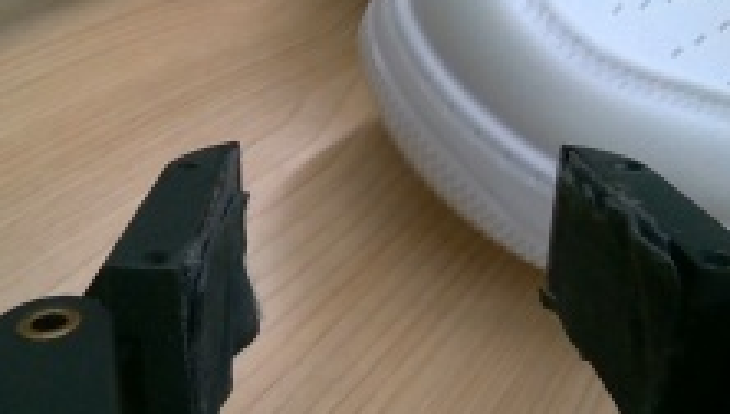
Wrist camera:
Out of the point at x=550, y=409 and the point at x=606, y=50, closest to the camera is the point at x=606, y=50.
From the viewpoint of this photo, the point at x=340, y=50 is 23.8 centimetres away.
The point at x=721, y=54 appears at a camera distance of 15.0 centimetres.
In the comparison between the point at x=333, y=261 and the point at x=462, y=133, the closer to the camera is the point at x=462, y=133.
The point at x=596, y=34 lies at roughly 14.6 centimetres from the camera.
